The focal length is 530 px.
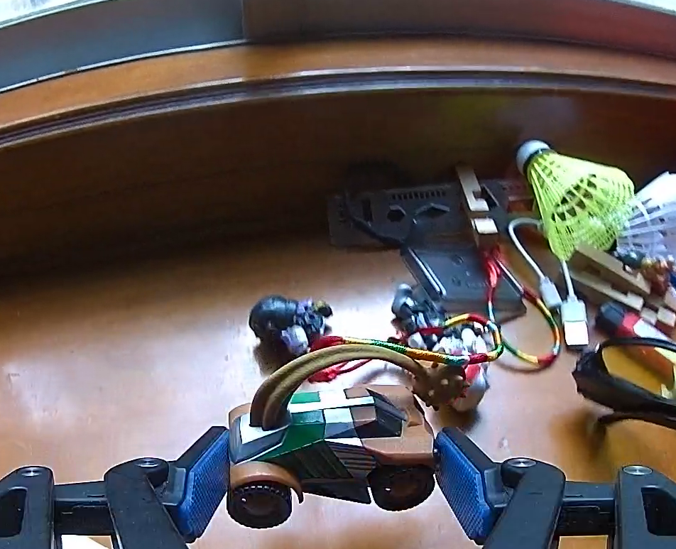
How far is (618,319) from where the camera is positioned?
0.260 meters

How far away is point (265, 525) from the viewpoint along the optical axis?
0.134 meters

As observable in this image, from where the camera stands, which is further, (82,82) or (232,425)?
(82,82)

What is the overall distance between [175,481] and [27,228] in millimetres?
262

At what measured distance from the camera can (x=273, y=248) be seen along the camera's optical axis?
12.64 inches

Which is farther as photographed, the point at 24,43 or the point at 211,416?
the point at 24,43

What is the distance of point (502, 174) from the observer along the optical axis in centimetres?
34.7

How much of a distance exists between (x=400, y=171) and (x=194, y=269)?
14.2 centimetres

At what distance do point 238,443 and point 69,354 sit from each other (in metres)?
0.166

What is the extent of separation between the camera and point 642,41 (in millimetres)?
425

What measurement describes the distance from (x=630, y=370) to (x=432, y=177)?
0.175m

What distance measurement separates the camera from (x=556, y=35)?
407mm

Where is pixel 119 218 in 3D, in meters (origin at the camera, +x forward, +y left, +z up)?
(0.307, 0.134, 0.036)

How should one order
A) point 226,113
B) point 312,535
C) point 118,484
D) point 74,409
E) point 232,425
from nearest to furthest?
1. point 118,484
2. point 232,425
3. point 312,535
4. point 74,409
5. point 226,113

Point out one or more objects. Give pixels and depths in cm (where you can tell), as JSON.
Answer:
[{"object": "small toy car", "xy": [326, 439], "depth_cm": 13.1}, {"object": "coloured cord", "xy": [398, 351]}, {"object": "glasses", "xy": [639, 368]}]

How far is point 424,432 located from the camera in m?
0.138

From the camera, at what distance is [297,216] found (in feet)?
1.107

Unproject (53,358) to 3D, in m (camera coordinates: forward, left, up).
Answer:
(0.252, 0.151, -0.042)
